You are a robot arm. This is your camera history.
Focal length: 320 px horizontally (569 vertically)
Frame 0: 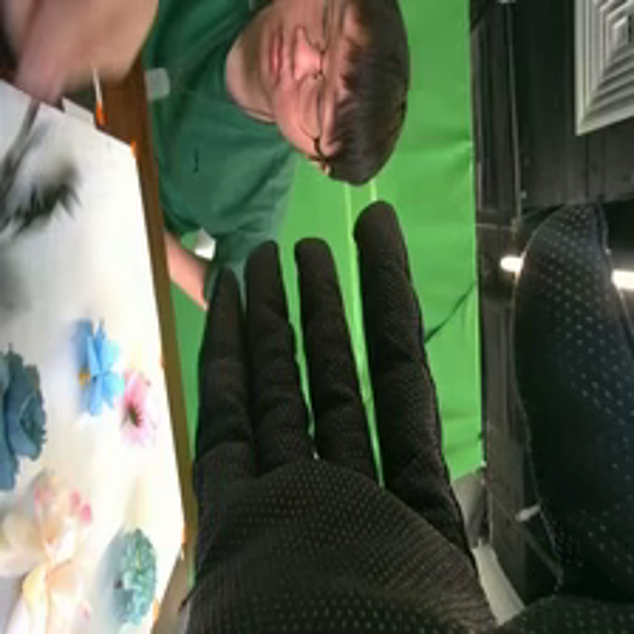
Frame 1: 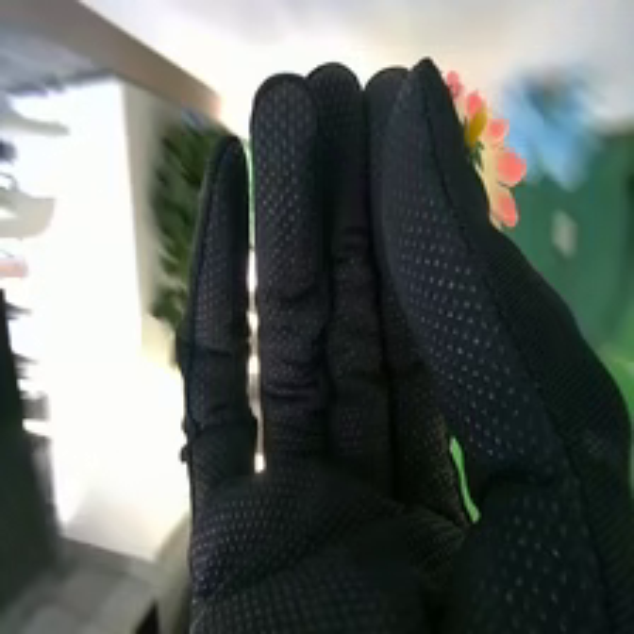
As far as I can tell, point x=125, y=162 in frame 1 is 255 cm from the camera.
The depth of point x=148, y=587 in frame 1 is 273 cm.
